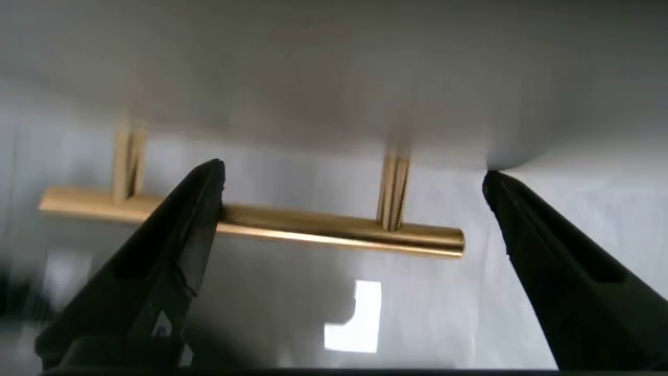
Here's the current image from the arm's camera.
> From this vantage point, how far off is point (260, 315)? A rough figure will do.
Point (260, 315) has a depth from the camera of 22 inches.
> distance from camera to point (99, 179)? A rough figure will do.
From the lens, point (99, 179) is about 20 inches away.
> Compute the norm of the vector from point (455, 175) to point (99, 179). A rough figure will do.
Straight-line distance, point (455, 175) to point (99, 179): 21 inches.
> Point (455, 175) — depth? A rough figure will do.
Seen from the camera, point (455, 175) lies at a depth of 20 inches.
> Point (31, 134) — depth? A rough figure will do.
The picture puts point (31, 134) at a depth of 19 inches.
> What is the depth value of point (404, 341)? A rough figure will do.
From the look of it, point (404, 341) is 22 inches from the camera.
